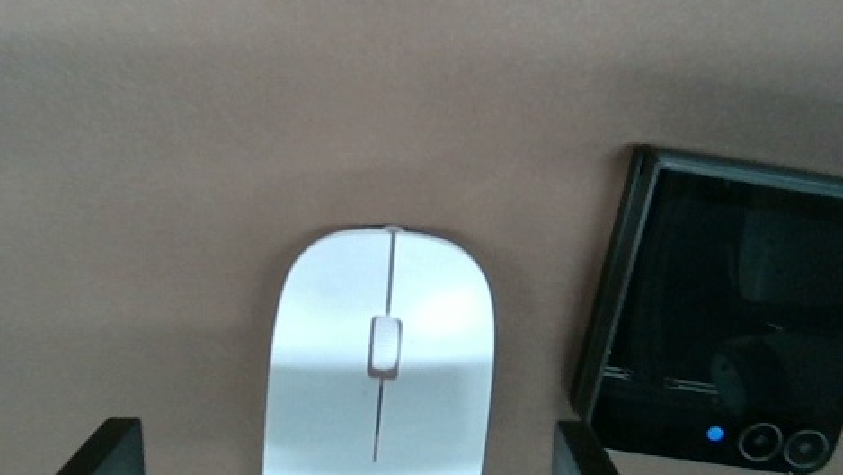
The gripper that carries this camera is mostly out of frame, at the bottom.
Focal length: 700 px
alignment move for the white mouse seen at x=381, y=432 (cm)? Digits only. Use signs: + is left and up.
Answer:
-0.8, 0.0
Measured only along the gripper's pointing direction, how far away from the fingertips is the white mouse seen at x=381, y=432 (cm)? Digits only.
Answer:
1.5
